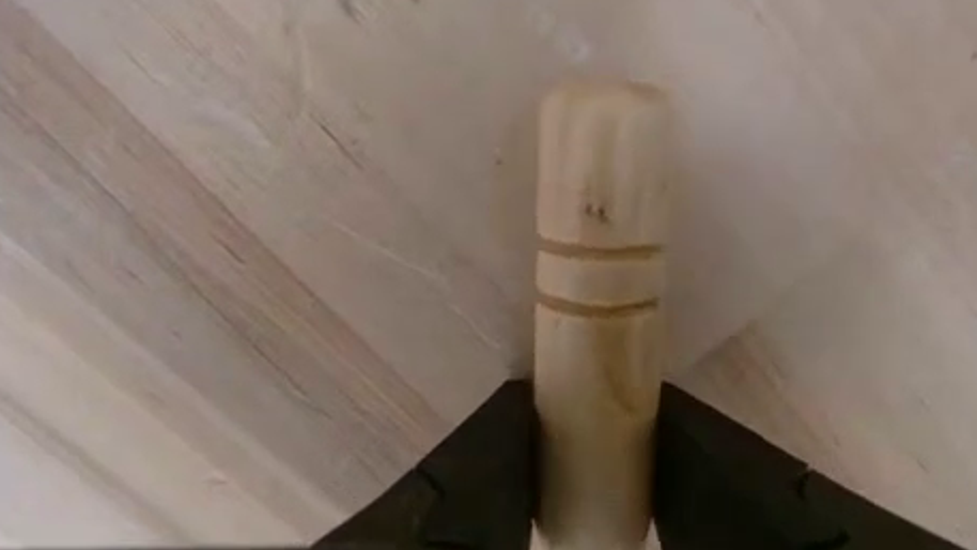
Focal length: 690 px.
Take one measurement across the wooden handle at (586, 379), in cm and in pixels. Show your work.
Physical size ≈ 1.6 cm
Opposite edges: (536, 379), (660, 381)
Size in pixels = √((660 - 536)² + (381 - 379)²) = 124 px
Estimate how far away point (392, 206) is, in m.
0.093
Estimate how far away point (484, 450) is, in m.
0.080
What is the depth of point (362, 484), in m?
0.109
